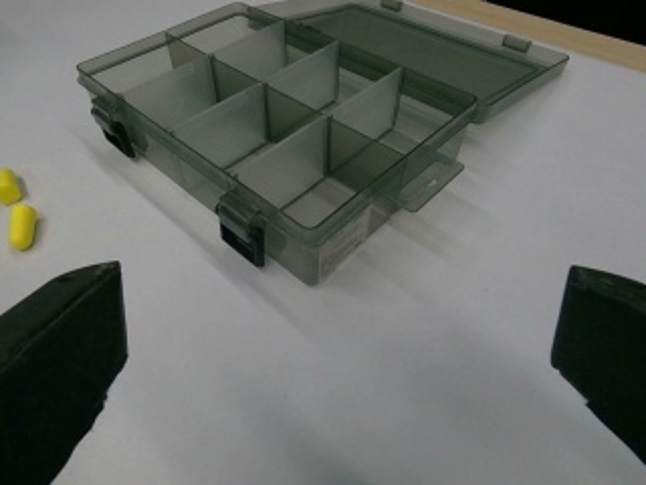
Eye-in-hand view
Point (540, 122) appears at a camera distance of 29 centimeters.
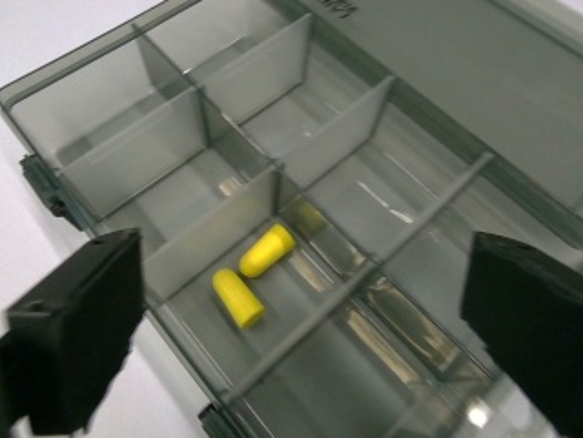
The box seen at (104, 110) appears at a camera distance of 19 centimeters.
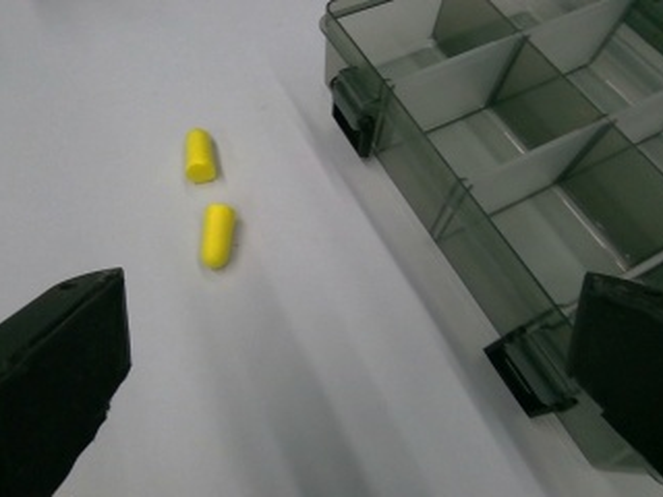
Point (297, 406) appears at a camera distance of 16 centimeters.
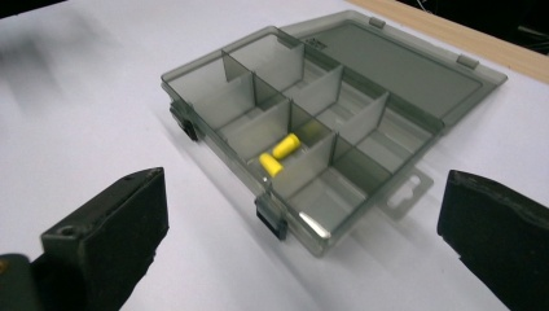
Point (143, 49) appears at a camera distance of 35 centimeters.
